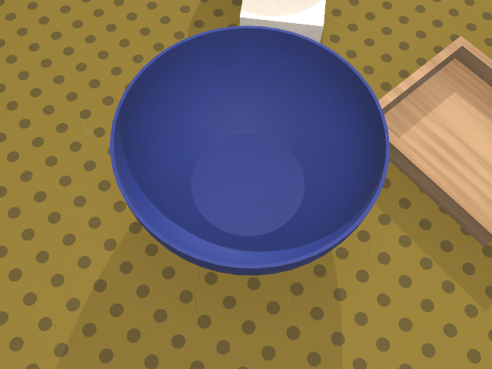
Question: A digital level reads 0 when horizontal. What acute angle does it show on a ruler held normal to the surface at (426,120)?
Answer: 90°

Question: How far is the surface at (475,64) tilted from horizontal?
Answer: 90°

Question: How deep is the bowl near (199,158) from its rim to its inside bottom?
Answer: 2 inches

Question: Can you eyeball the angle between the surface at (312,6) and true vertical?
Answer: 90°

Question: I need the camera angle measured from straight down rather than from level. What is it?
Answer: 25°

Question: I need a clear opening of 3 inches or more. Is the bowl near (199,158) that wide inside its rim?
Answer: yep

